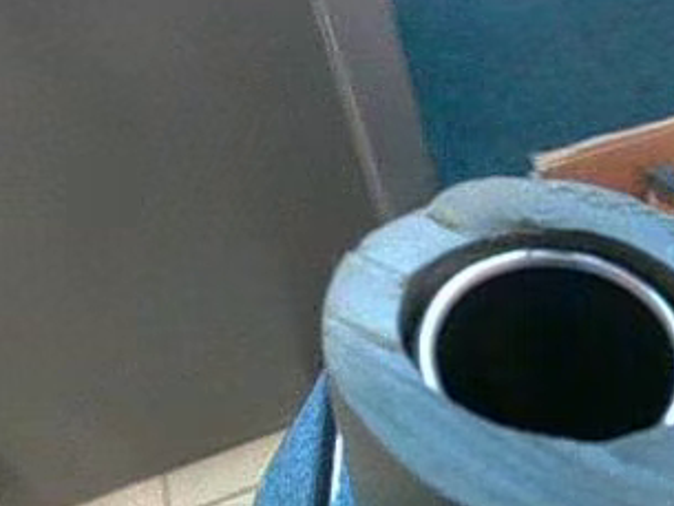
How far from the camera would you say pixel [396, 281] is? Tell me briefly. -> The camera is separated from pixel [396, 281] by 6.5 centimetres.
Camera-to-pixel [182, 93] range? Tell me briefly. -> Pixel [182, 93] appears at a camera distance of 70.9 centimetres.
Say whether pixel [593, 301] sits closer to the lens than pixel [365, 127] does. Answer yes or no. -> yes
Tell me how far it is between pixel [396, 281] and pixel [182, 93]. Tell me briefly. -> As the crow flies, pixel [396, 281] to pixel [182, 93] is 66.8 centimetres.
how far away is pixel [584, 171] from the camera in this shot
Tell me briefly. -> Pixel [584, 171] sits 93.7 centimetres from the camera.
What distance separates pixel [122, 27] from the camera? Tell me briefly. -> In camera coordinates, pixel [122, 27] has a depth of 66.3 centimetres.
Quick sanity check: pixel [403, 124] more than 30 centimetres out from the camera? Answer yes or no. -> yes
